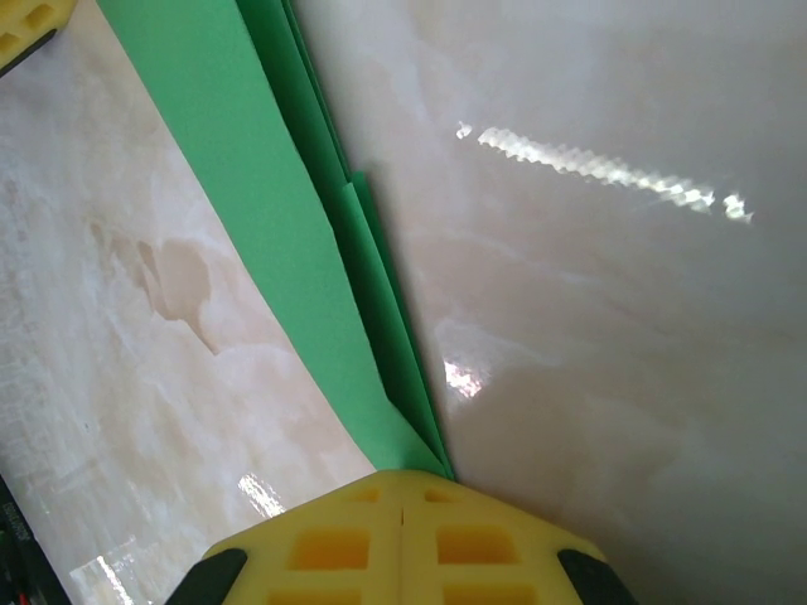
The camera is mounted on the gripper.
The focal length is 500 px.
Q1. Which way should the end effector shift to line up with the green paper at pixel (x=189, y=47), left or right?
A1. left

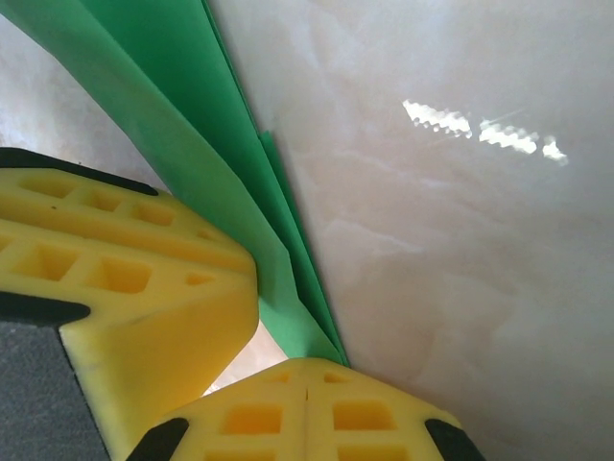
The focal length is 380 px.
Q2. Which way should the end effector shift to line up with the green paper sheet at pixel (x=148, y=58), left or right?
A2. left

